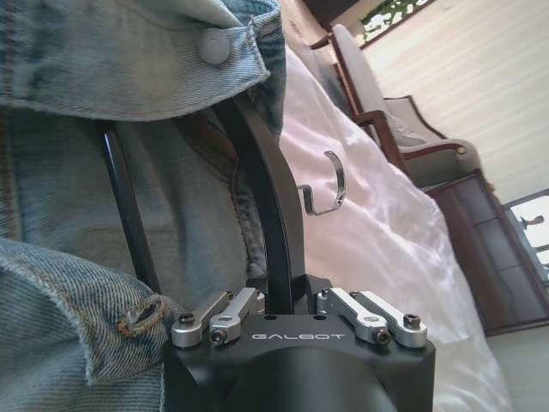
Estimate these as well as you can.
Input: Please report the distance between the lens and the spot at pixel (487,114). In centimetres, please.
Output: roughly 291.5 cm
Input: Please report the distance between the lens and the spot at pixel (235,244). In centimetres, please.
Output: roughly 22.8 cm
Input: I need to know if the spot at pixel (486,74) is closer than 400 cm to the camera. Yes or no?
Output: yes
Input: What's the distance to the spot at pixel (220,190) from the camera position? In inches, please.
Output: roughly 9.3 in
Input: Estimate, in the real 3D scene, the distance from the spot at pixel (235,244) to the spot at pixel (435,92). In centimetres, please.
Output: roughly 359.7 cm
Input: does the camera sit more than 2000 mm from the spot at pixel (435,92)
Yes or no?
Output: yes
